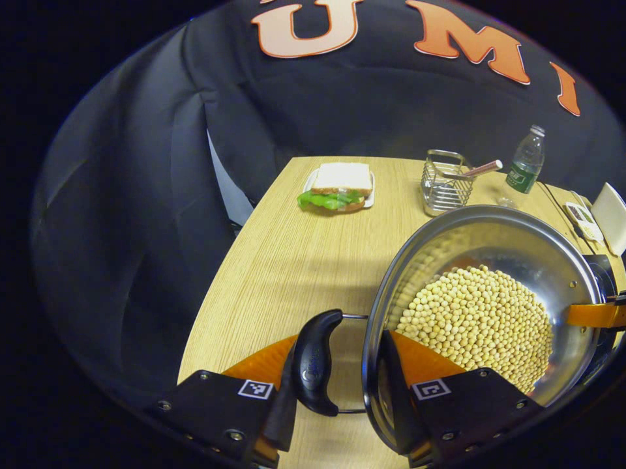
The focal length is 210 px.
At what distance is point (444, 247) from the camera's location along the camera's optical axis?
161mm

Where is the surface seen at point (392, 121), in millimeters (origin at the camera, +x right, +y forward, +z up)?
(200, 445, 343)

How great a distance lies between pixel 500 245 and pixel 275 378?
23.8 centimetres

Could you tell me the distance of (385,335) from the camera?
11.1 centimetres

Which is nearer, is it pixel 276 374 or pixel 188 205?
pixel 276 374

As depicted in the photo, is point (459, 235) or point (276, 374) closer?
point (276, 374)

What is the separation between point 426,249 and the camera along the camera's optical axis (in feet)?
0.500

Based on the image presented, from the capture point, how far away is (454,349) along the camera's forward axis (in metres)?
0.117

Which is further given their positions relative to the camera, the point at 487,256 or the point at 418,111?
the point at 418,111

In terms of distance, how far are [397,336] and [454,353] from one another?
0.245 ft

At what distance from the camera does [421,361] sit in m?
0.074

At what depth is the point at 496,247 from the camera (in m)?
0.157

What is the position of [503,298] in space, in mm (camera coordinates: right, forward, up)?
(189, 134, -74)

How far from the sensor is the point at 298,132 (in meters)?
0.564

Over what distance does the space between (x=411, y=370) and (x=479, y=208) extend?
16.5 cm

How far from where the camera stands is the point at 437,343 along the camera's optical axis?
126 millimetres

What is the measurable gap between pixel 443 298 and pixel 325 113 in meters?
0.563
